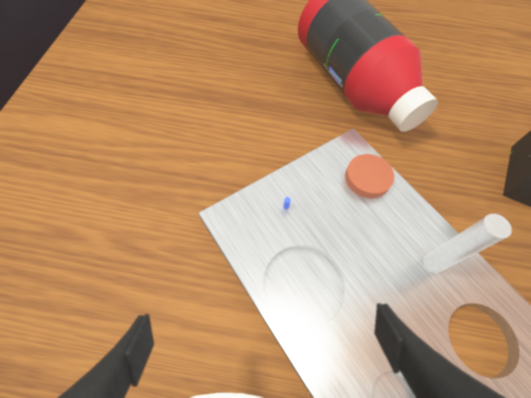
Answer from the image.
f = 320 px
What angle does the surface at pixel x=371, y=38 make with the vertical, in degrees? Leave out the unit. 67
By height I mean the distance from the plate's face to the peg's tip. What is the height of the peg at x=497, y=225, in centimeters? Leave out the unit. 5.8
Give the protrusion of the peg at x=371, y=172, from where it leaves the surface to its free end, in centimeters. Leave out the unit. 0.7
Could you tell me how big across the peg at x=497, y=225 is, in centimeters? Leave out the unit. 1.2
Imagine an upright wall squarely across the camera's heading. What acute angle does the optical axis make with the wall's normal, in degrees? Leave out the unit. 62
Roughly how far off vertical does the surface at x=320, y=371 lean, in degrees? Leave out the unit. 90
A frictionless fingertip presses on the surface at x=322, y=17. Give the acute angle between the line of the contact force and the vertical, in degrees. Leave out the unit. 51
